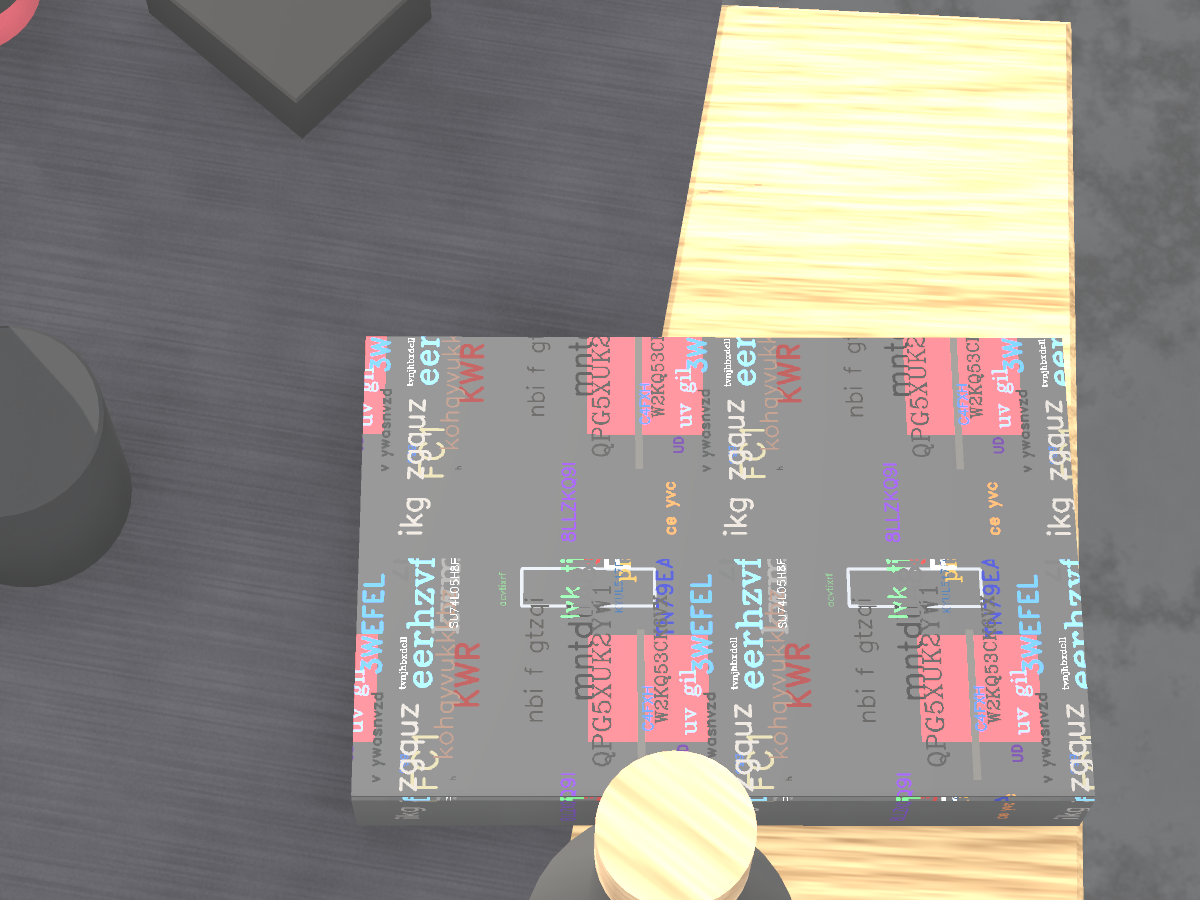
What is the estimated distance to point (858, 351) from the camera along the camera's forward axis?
2.612 ft

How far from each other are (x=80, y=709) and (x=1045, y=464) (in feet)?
0.888

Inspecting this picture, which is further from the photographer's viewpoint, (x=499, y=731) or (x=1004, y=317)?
(x=1004, y=317)

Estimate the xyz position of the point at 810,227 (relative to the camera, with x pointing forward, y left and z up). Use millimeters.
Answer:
(840, -62, 65)

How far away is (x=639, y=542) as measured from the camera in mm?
773

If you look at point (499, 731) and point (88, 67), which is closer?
point (499, 731)

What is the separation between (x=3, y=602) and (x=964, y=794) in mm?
267

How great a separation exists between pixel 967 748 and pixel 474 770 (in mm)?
129

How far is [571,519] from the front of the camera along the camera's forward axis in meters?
0.776

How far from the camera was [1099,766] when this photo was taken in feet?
5.031

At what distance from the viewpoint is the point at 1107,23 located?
1712mm

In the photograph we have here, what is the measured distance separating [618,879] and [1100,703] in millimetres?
1056

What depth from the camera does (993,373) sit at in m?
0.794

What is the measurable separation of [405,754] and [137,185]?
7.91 inches

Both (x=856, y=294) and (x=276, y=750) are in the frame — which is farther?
(x=856, y=294)

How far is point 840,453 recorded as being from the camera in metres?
0.784

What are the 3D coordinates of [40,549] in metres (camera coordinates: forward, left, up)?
(0.769, 0.150, -0.027)

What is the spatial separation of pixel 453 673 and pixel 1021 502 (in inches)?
6.32

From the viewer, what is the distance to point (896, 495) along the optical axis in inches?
30.69

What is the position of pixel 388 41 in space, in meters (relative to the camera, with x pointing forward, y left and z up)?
(0.851, 0.063, 0.121)

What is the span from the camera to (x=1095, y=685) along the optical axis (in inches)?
61.07
